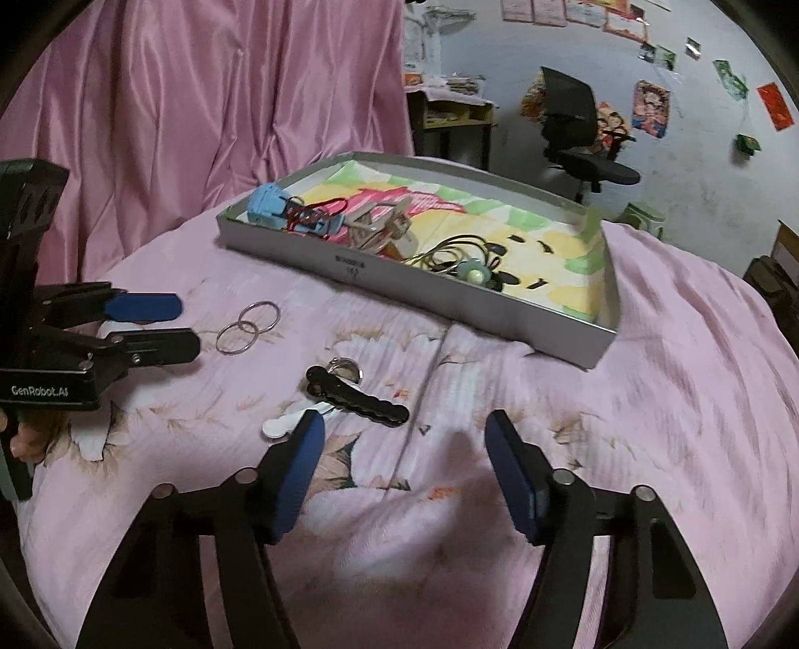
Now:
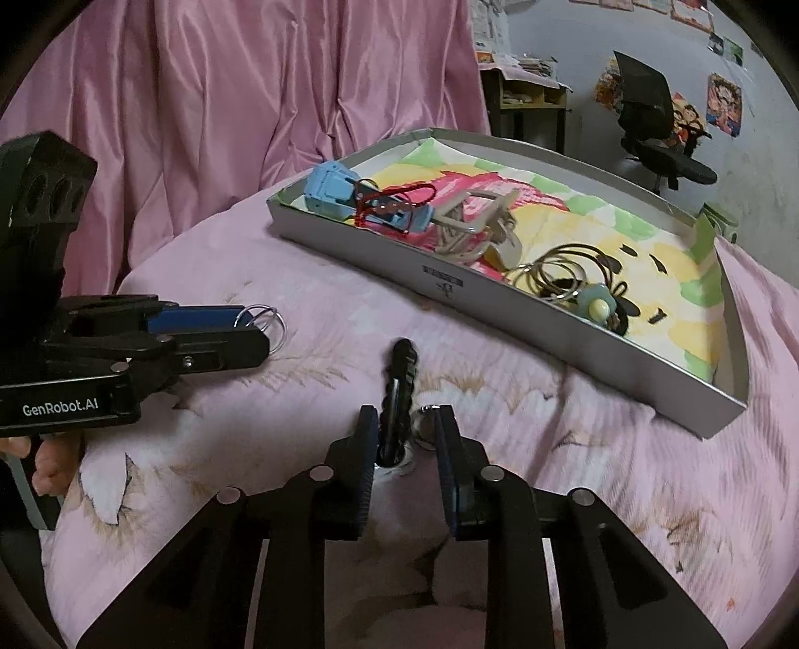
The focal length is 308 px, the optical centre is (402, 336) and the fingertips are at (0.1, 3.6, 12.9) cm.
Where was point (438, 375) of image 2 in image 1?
[349, 330]
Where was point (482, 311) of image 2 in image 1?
[381, 286]
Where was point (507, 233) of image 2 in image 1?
[403, 231]
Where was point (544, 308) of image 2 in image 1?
[427, 276]
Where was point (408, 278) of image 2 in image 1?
[326, 268]
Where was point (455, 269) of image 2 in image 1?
[358, 255]
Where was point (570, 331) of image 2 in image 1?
[448, 291]
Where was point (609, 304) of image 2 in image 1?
[484, 272]
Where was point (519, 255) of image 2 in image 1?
[415, 248]
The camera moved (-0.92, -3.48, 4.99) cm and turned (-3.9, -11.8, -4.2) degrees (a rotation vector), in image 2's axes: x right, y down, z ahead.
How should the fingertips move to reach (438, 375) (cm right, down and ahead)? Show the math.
In image 1: (349, 330)
Lens distortion: small
Without the rotation = (349, 330) rotated by (3.9, 11.8, 4.2) degrees = (414, 308)
Parallax in y = 308 - 375 = -67 px
Pixels from centre = 308 - 336 = -28 px
Depth = (focal length · move down - pixels from centre · move ahead) / parallax = (308 · (-3.48) - (-28) · 4.99) / (-67) = (-1071.84 - (-139.72)) / (-67) = -932.12 / (-67) = 13.9 cm
Right of the camera = (x - centre x) · depth / focal length = (438 - 402) · 13.9 / 308 = 1.6 cm
Down from the camera = (y - centre y) · depth / focal length = (375 - 336) · 13.9 / 308 = 1.8 cm
Offset = (right, down, depth) - fingertips = (1.6, 1.8, 13.9) - (0.1, 3.6, 12.9) = (1.5, -1.8, 1.0) cm
Between the fingers? maybe
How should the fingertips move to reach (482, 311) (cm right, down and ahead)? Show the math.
In image 1: (381, 286)
Lens distortion: small
Without the rotation = (381, 286) rotated by (3.9, 11.8, 4.2) degrees = (449, 265)
Parallax in y = 265 - 311 = -46 px
Pixels from centre = 265 - 336 = -71 px
Depth = (focal length · move down - pixels from centre · move ahead) / parallax = (308 · (-3.48) - (-71) · 4.99) / (-46) = (-1071.84 - (-354.29)) / (-46) = -717.55 / (-46) = 15.6 cm
Right of the camera ≈ 4.2 cm
Down from the camera ≈ -1.3 cm
Offset = (right, down, depth) - fingertips = (4.2, -1.3, 15.6) - (0.1, 3.6, 12.9) = (4.1, -4.9, 2.7) cm
Between the fingers? no
